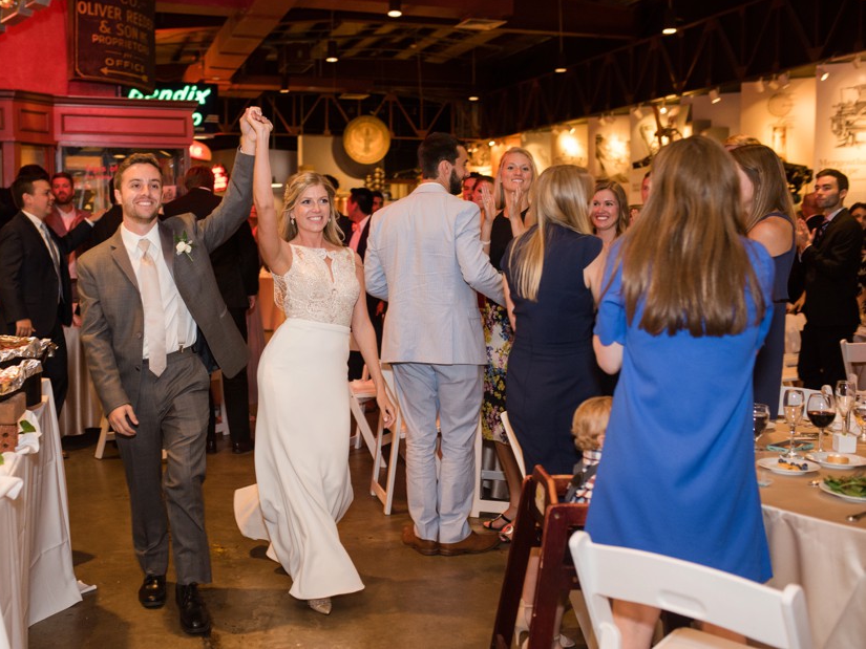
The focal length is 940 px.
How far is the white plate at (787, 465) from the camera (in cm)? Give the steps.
Edge pixels: (756, 463), (820, 468)
Actual span ≈ 18.5 cm
Span in the image = √((820 - 756)² + (468 - 463)²) = 64 px
Distance = focal length · actual span / span in the image = 940 · 18.5 / 64 = 271.7 cm
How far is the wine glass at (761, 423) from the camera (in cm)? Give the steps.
Edge pixels: (755, 402), (755, 444)
Actual span ≈ 12.8 cm
Span in the image = 444 - 402 = 42 px
Distance = focal length · actual span / span in the image = 940 · 12.8 / 42 = 286.5 cm
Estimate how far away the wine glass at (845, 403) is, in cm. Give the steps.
Edge pixels: (846, 380), (843, 433)
Actual span ≈ 16.8 cm
Span in the image = √((846 - 843)² + (433 - 380)²) = 53 px
Distance = focal length · actual span / span in the image = 940 · 16.8 / 53 = 298.0 cm
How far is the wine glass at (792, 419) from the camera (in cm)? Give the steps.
Edge pixels: (793, 387), (793, 461)
Actual span ≈ 23.6 cm
Span in the image = 461 - 387 = 74 px
Distance = focal length · actual span / span in the image = 940 · 23.6 / 74 = 299.8 cm
